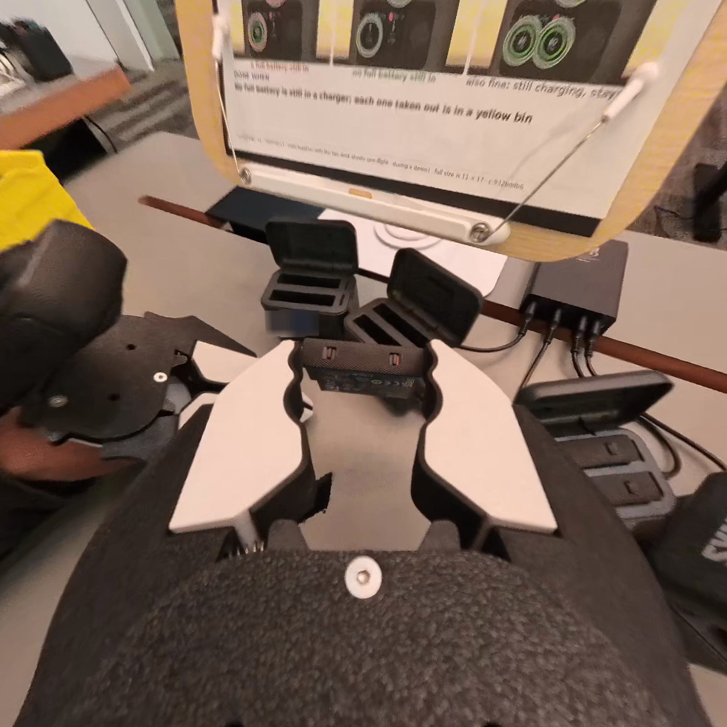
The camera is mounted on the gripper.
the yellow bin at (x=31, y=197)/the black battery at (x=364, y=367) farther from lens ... yellow bin
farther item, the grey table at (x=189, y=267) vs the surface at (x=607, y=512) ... grey table at (x=189, y=267)
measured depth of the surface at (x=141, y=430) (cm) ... 16
